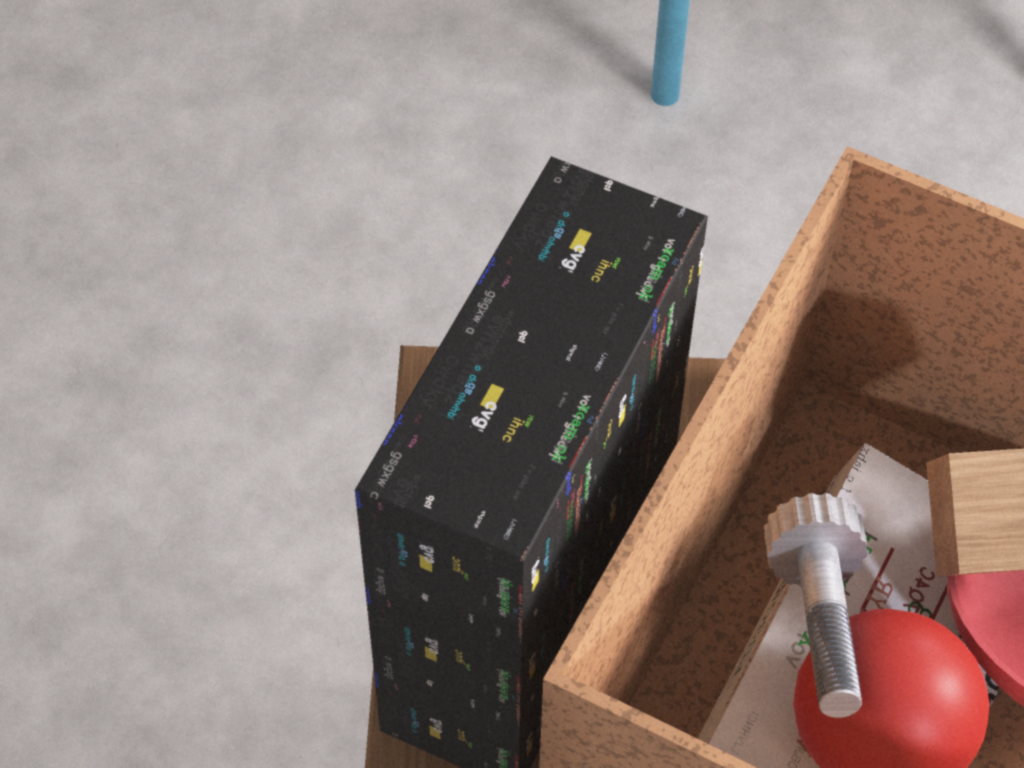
What's the distance between the box at pixel [525, 461] and the bolt at pixel [819, 564]? Use cm. Format: JSON
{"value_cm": 14.2}
How far apart are the surface at [915, 686] and the surface at [717, 261] in real space, point to point? Use cm. Format: JSON
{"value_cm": 127.1}
Calculate the distance from the surface at [947, 560] to the surface at [175, 506]. Use cm. Format: JSON
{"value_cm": 116.0}
How far does the box at pixel [525, 461] lie from the point of view of this shot? Use cm. Format: JSON
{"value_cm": 77.7}
what's the real distance the surface at [749, 309] to the surface at [289, 63]
Use cm. Format: JSON
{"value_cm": 51.5}
Between the bolt at pixel [819, 564] and the surface at [175, 506], what's closest to the camera? Format: JSON
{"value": "bolt at pixel [819, 564]"}
From the camera, how far is the surface at [717, 261]? Use cm. Format: JSON
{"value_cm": 207.7}
Tell me the distance from the camera to the surface at [947, 560]. Use cm. Format: JSON
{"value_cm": 87.2}
